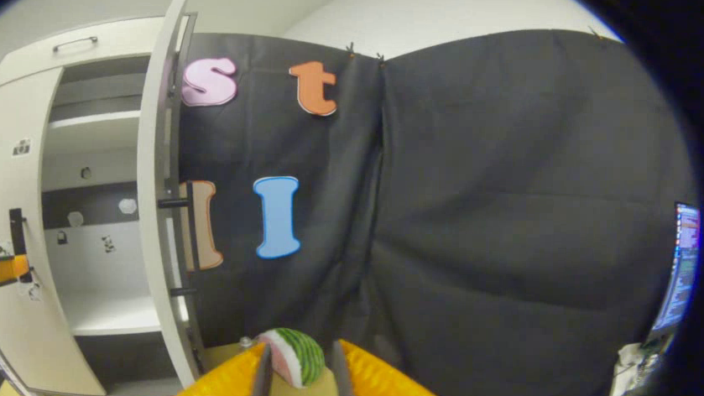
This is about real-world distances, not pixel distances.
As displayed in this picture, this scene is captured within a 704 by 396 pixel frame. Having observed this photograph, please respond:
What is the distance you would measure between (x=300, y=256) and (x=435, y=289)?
0.480 metres

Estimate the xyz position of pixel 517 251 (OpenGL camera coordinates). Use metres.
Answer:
(0.463, -0.141, -0.628)

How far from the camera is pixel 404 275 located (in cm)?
90.9

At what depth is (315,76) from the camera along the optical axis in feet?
3.096

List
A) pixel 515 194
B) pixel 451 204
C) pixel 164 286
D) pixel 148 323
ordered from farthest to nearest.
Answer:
pixel 451 204 → pixel 515 194 → pixel 148 323 → pixel 164 286

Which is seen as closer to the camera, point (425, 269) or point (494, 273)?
point (494, 273)

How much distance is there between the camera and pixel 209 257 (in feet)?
2.364

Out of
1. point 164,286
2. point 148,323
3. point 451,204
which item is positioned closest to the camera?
point 164,286

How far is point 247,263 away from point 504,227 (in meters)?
0.794

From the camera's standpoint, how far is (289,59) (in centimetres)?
89.0

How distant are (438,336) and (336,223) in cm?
58.0

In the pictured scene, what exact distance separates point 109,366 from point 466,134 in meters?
1.244

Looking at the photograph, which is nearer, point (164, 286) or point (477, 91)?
point (164, 286)

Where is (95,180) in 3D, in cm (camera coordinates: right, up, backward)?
(-62.4, 8.1, -44.2)

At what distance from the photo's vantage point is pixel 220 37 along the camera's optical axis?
29.00 inches

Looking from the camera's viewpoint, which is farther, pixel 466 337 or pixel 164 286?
pixel 466 337

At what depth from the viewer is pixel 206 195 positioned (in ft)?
2.357

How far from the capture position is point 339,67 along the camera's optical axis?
1023mm

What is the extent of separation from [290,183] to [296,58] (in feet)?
1.884

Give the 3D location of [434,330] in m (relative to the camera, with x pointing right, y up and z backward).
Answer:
(0.301, -0.488, -0.779)

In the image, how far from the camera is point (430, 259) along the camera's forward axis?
2.787 ft

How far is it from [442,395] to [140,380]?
95.3 centimetres

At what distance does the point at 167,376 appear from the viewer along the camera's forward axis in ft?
1.235
